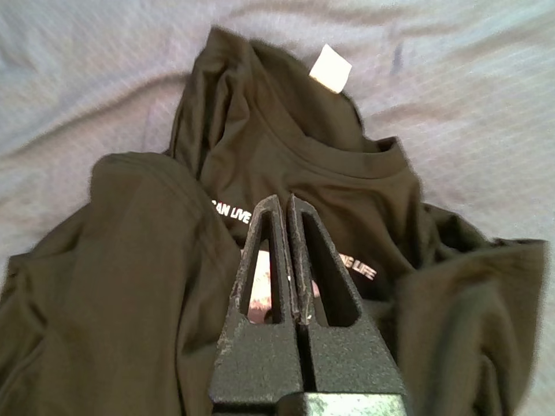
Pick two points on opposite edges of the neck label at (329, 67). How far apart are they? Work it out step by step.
True span: about 2.9 cm
Edges: (317, 59), (347, 79)
Span in the image = sqrt((347 - 317)^2 + (79 - 59)^2) = 36 px
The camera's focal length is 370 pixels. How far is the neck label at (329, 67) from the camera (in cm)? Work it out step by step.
Distance from the camera = focal length * true span / span in the image = 370 * 2.9 / 36 = 29.8 cm
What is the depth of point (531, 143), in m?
0.29
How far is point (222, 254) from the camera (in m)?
0.27
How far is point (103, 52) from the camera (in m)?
0.29
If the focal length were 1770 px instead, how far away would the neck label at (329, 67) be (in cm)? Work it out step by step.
Distance from the camera = focal length * true span / span in the image = 1770 * 2.9 / 36 = 142.6 cm
